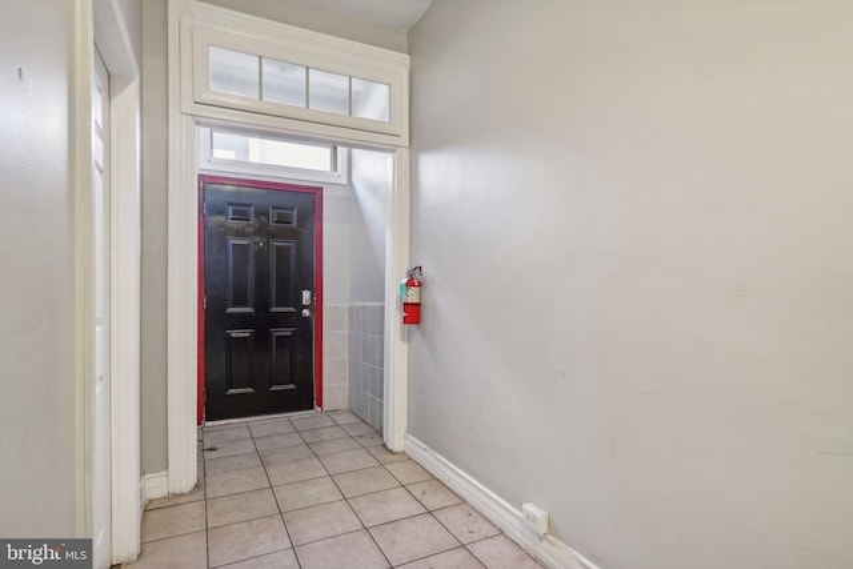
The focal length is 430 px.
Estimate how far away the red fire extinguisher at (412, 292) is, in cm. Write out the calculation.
Edges: (411, 267), (411, 325)
Physical span ≈ 35.7 cm
Apparent span = 325 − 267 = 58 px
Distance = focal length × physical span / apparent span = 430 × 35.7 / 58 = 264.7 cm
